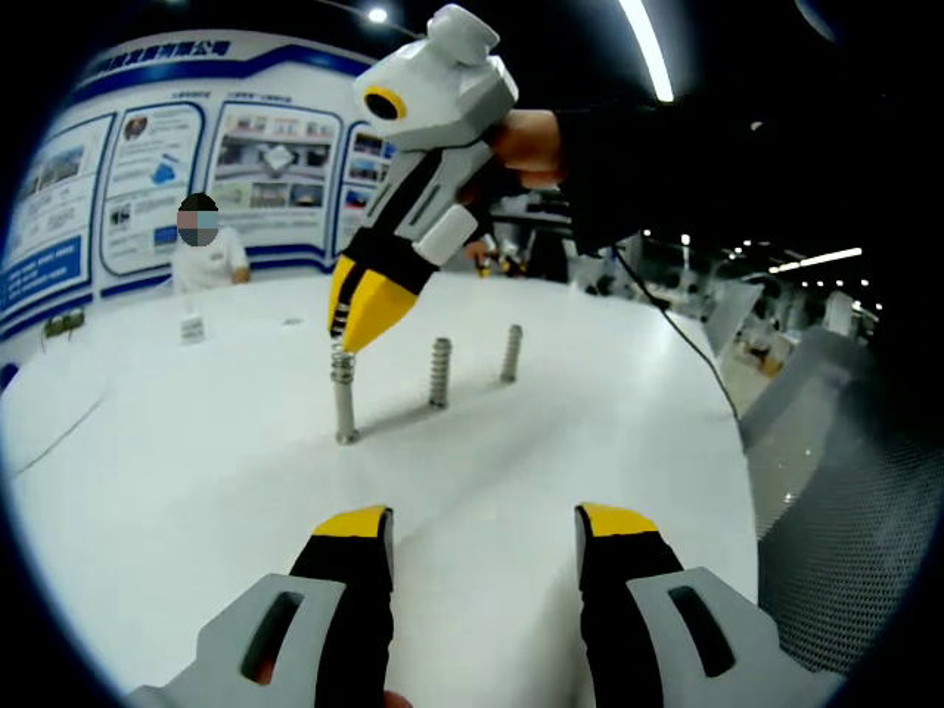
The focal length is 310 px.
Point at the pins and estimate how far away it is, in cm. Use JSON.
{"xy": [438, 373], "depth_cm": 24.4}
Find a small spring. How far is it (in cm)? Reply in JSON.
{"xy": [339, 354], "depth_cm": 17.2}
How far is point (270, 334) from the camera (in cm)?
36.8
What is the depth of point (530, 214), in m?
2.292
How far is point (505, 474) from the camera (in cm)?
18.7
